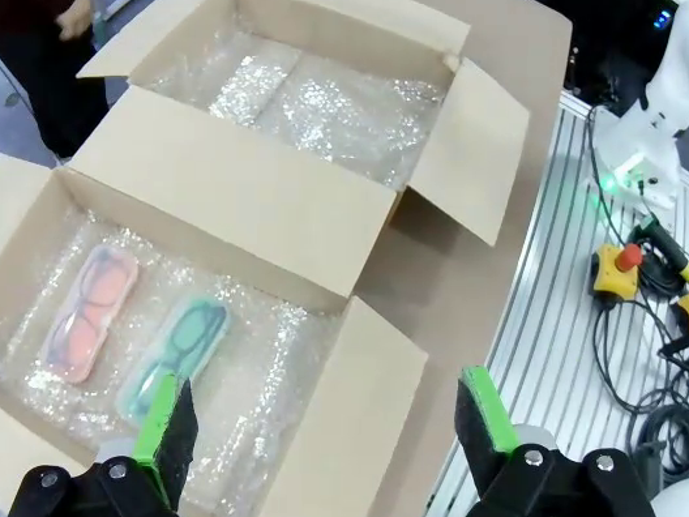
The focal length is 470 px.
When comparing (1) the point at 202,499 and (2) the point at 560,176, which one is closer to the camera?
(1) the point at 202,499

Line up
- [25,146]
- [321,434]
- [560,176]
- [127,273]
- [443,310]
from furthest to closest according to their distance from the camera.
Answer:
[25,146], [560,176], [443,310], [127,273], [321,434]

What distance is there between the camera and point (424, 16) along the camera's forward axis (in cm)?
63.6

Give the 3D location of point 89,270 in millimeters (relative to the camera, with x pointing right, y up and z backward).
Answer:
(-289, -15, -486)

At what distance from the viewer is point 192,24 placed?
578 mm

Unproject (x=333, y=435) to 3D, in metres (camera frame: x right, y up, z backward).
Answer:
(-0.008, -0.152, -0.389)

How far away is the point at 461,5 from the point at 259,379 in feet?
2.48

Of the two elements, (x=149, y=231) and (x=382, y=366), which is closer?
(x=382, y=366)

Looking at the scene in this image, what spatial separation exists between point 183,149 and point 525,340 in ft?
1.86

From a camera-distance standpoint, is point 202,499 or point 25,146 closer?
point 202,499

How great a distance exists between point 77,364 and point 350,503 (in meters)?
0.33

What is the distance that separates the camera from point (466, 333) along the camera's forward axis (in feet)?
1.77

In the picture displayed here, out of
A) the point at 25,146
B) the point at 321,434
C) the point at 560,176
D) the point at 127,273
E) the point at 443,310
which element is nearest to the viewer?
the point at 321,434

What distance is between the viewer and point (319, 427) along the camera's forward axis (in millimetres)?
380

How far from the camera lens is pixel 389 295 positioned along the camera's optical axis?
0.55 metres

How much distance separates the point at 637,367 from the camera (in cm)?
70.8

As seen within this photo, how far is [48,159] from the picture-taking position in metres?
1.54

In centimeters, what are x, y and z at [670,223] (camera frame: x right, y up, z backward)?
(68.8, 6.9, -83.5)

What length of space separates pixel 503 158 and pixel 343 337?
30.7 centimetres

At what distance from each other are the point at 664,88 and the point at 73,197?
0.95 meters

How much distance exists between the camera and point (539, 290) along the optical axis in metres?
0.74

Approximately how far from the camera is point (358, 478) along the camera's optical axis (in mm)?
399

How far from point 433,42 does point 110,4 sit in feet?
6.50
